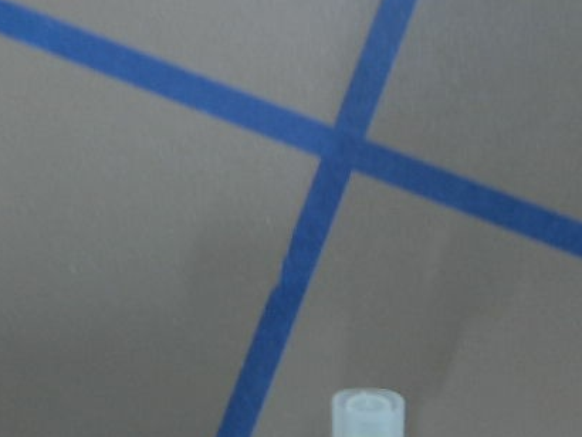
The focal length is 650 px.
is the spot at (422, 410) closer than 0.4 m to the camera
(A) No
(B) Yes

B

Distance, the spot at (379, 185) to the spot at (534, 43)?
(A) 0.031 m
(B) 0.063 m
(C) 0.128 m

B

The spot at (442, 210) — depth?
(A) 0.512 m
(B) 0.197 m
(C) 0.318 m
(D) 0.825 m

B

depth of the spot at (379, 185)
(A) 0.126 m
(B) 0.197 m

B

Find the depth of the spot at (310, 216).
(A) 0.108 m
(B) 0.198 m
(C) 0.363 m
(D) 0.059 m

B

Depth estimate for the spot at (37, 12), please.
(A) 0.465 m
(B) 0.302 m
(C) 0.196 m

C

